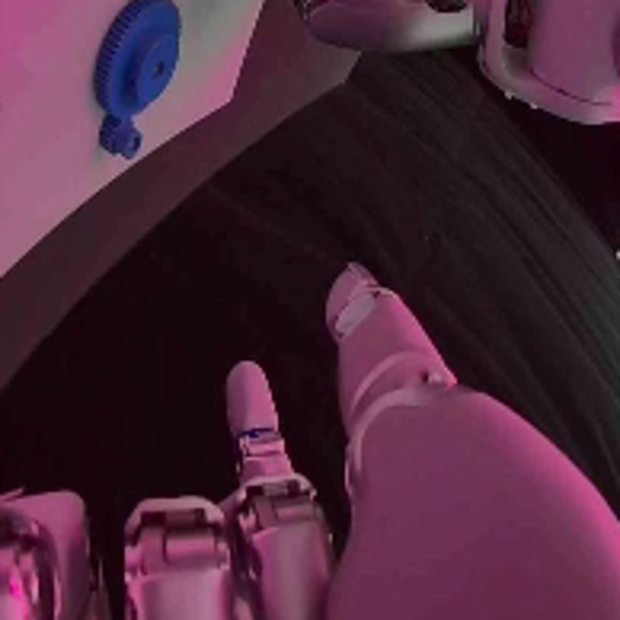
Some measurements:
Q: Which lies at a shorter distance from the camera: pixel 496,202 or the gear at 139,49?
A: The gear at 139,49.
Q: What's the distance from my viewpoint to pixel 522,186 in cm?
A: ~196.4 centimeters.
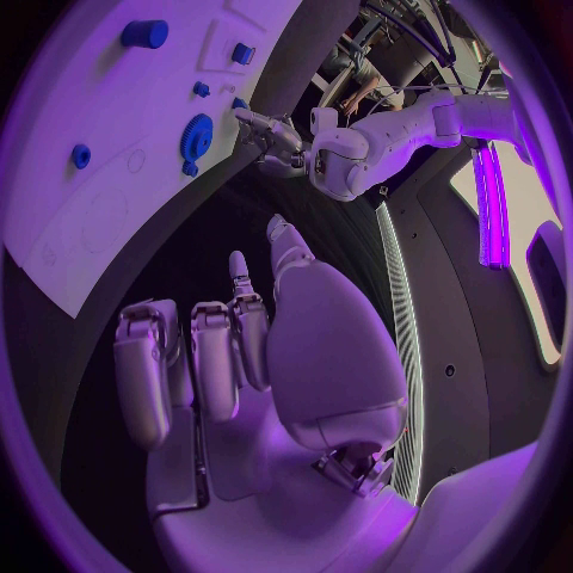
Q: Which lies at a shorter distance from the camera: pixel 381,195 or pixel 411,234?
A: Pixel 411,234.
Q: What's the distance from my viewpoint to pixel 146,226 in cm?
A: ~20.0 centimeters.
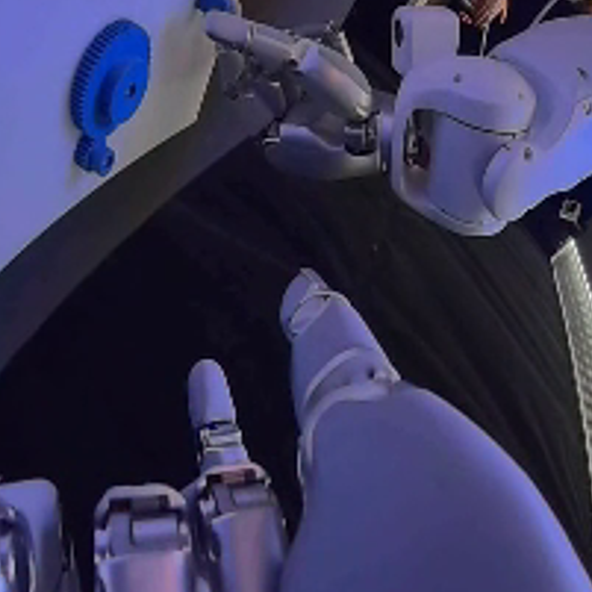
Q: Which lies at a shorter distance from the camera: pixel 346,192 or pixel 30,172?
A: Pixel 30,172.
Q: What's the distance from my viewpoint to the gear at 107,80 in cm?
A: ~21.5 centimeters.
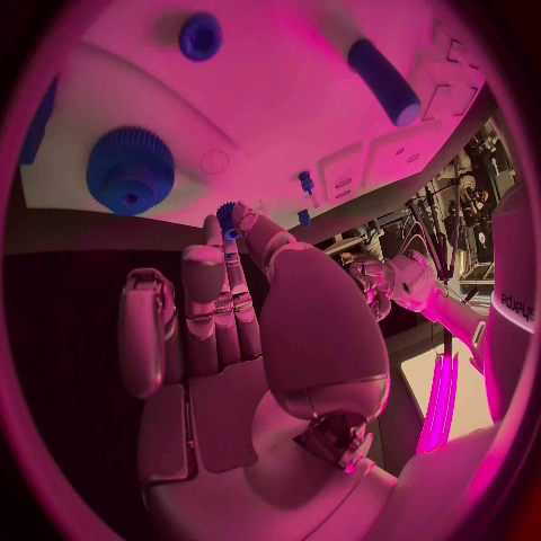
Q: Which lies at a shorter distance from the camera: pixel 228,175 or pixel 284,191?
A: Pixel 228,175.
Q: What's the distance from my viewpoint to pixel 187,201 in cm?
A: ~13.6 centimeters.
